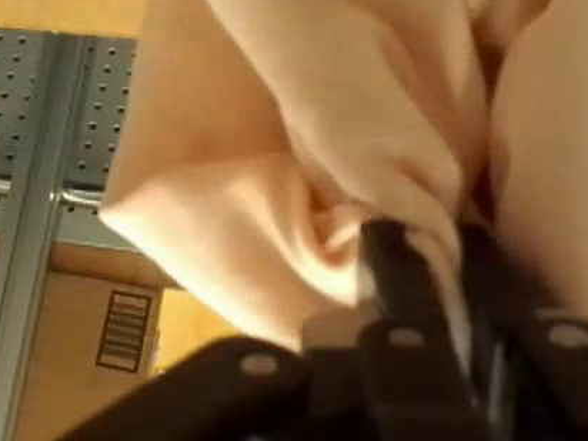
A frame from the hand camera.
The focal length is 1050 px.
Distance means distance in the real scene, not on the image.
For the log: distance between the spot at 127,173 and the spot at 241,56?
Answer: 2.8 cm
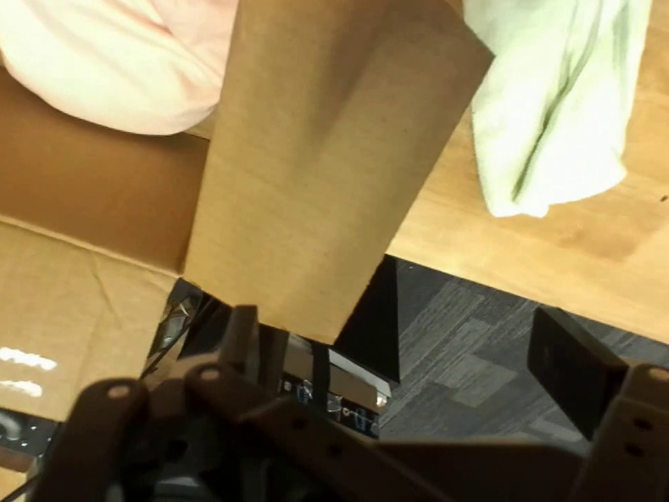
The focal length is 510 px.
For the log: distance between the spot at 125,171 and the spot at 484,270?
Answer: 35.5 cm
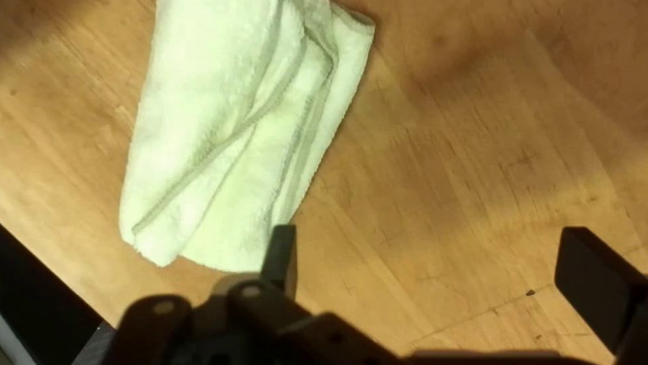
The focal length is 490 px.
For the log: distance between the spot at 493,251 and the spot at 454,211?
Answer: 4.1 cm
